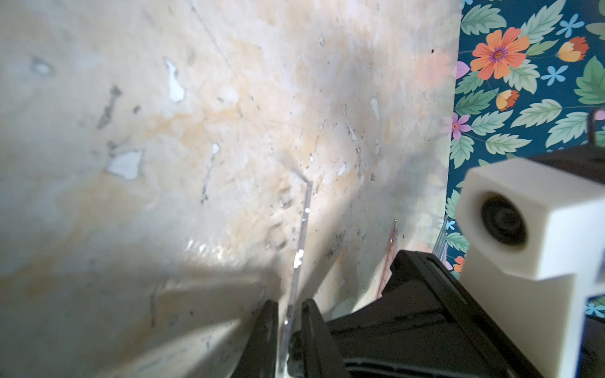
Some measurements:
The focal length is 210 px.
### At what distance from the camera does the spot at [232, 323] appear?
8.2 centimeters

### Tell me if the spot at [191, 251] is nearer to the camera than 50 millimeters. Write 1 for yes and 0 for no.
0

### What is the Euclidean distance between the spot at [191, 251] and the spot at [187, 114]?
4.0 centimeters

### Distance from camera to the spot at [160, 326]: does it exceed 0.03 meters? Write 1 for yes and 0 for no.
1

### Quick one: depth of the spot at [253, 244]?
8.6 centimeters

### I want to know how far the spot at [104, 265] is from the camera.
5.2 centimeters

